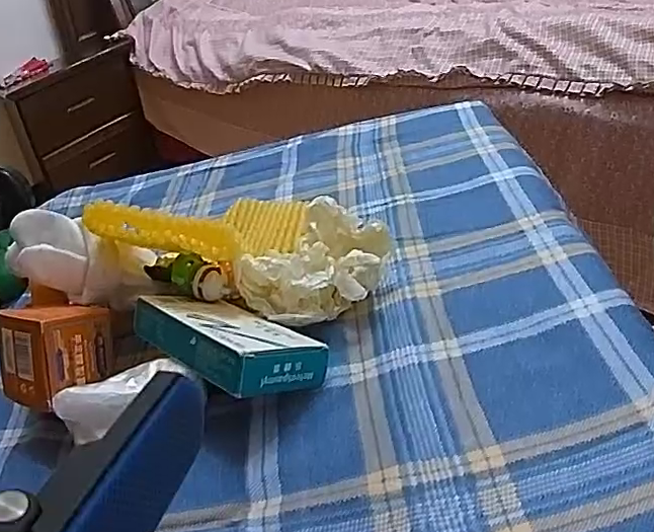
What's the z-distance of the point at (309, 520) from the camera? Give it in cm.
about 21.6 centimetres
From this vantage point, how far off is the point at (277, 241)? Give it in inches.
about 14.3 inches
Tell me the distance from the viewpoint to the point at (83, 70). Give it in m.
about 1.784 metres
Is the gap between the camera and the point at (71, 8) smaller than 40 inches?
no
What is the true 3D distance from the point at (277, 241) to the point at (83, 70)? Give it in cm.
about 170.8 centimetres
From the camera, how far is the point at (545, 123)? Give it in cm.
about 80.8 centimetres
